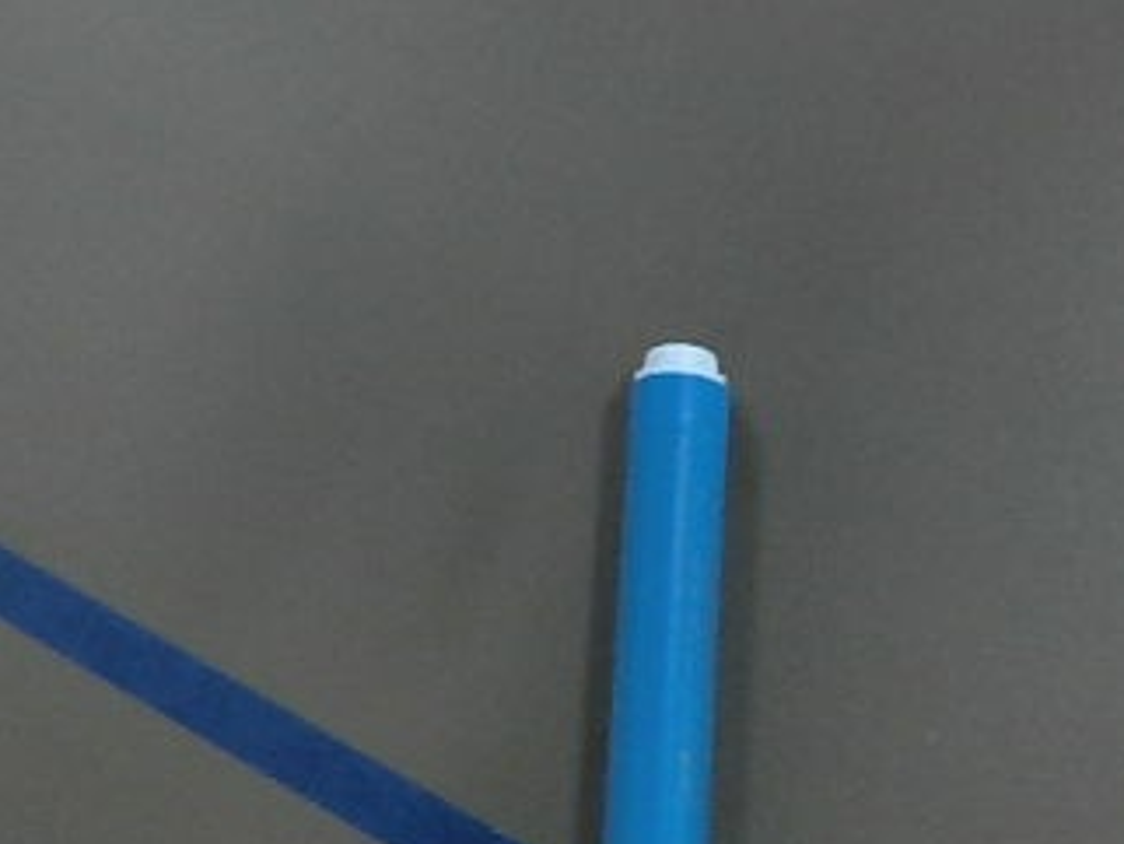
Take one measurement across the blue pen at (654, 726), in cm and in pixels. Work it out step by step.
Real span ≈ 1.5 cm
Edges: (609, 724), (714, 730)
Apparent span = √((714 - 609)² + (730 - 724)²) = 105 px
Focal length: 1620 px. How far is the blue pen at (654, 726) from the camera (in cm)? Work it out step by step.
Depth = focal length · real span / apparent span = 1620 · 1.5 / 105 = 23.1 cm
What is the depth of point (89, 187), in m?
0.28
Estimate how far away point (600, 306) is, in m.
0.27
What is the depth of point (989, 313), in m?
0.26
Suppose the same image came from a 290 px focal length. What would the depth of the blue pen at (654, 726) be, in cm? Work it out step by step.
Depth = focal length · real span / apparent span = 290 · 1.5 / 105 = 4.1 cm
